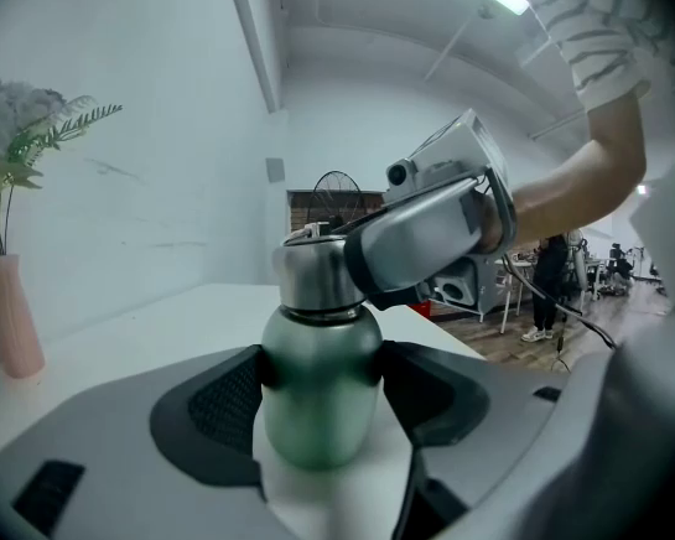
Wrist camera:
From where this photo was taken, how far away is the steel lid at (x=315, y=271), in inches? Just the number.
2.7
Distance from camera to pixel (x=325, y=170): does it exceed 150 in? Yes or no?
no
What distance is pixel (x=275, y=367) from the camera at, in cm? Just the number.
7.4
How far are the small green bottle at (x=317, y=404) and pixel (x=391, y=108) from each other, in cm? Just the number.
243.1
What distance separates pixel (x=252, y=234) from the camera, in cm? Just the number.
111.7
